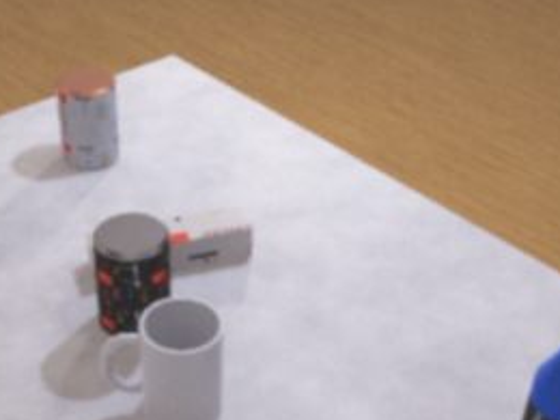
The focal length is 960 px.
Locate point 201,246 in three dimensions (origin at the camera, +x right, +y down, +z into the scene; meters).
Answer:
(-0.085, 0.039, 1.029)

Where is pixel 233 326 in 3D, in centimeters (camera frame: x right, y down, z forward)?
(-4.8, 11.7, 96.7)

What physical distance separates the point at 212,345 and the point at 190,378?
0.034m

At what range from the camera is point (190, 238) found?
3.349 ft

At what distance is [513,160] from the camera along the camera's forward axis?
242.3 cm

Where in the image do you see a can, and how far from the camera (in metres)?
(130, 270), 0.883 metres

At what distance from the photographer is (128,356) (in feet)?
3.024

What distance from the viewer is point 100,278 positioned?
905 millimetres

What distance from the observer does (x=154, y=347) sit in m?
0.794

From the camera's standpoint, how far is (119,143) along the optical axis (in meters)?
1.209

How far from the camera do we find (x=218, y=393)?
33.29 inches

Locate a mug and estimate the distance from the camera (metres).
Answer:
(175, 375), 0.803 metres

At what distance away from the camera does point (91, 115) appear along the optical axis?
114.2 centimetres
